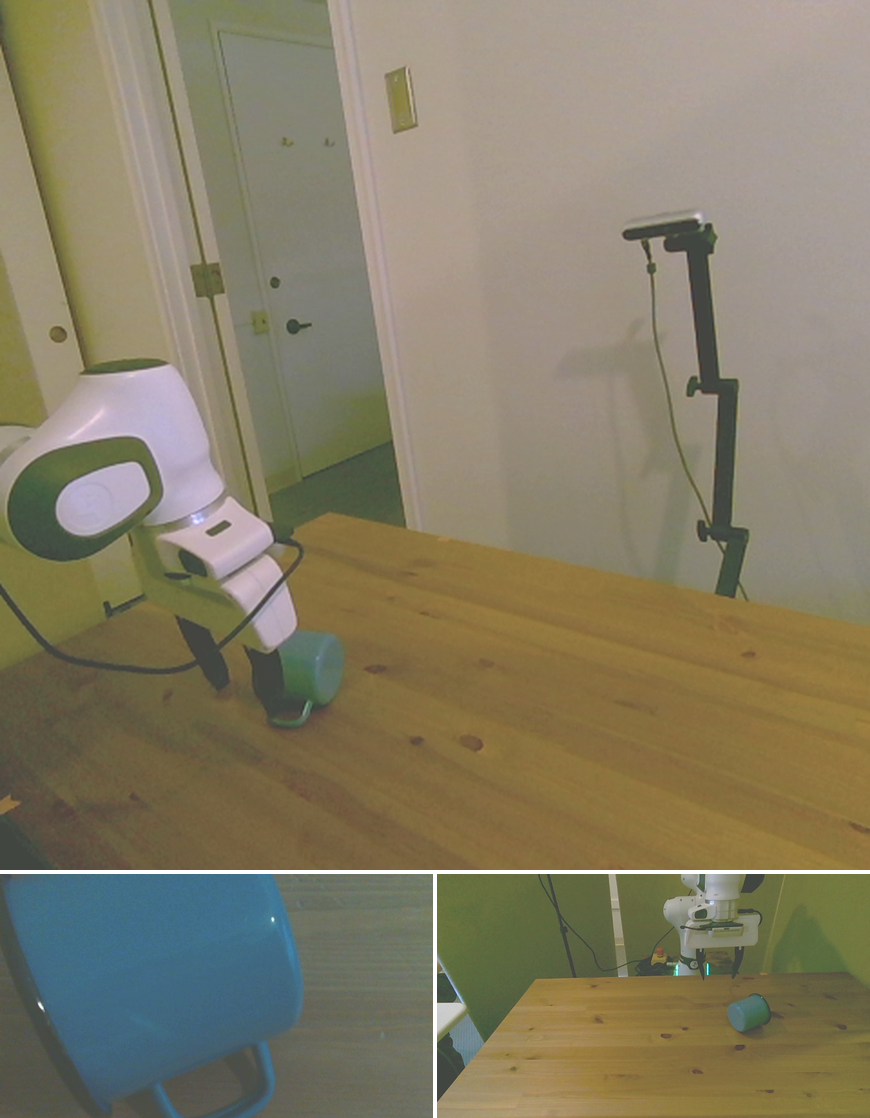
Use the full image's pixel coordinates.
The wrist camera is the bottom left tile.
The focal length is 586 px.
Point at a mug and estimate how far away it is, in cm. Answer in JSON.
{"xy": [148, 956], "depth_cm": 16.7}
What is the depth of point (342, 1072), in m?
0.247
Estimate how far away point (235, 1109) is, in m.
0.241
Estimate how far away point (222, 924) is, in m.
0.170
